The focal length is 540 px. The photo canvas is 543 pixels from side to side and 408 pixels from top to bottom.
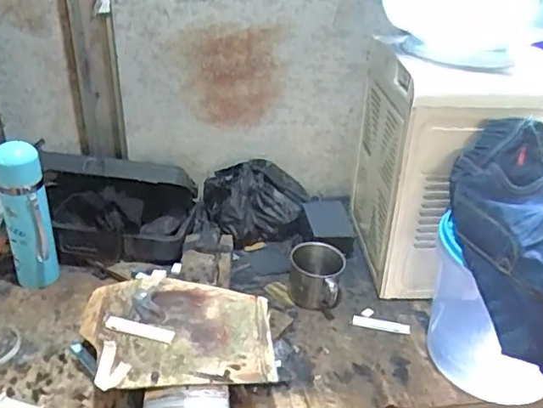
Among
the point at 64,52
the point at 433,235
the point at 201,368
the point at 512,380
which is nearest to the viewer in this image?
the point at 201,368

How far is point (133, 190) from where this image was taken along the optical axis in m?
0.847

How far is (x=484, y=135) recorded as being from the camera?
0.713 meters

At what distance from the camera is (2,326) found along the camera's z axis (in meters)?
0.771

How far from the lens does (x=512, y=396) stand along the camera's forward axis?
71.3cm

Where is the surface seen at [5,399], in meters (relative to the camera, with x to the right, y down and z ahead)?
(-0.329, 0.242, 0.662)

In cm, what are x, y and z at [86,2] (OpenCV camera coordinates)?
(-32.1, -34.8, 93.1)

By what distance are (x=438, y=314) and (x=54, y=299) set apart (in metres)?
0.591

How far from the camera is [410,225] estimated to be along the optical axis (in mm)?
830

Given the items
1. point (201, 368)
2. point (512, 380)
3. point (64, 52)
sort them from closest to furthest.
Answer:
point (201, 368) < point (512, 380) < point (64, 52)

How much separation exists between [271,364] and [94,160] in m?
0.426

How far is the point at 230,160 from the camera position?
1.074 metres

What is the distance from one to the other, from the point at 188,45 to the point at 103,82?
186 millimetres

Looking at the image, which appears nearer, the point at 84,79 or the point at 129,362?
the point at 129,362

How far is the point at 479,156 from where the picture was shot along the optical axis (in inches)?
27.02

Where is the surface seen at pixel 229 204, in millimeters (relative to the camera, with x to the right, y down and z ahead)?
(-73, 1, 935)

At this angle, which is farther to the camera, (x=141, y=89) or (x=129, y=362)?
(x=141, y=89)

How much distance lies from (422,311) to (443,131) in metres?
0.297

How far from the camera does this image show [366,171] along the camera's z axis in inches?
37.38

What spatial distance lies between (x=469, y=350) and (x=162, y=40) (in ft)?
2.350

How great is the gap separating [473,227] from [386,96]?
0.258 m

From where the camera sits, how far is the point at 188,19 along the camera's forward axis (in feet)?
3.096

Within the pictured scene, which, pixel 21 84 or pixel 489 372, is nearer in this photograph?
pixel 489 372
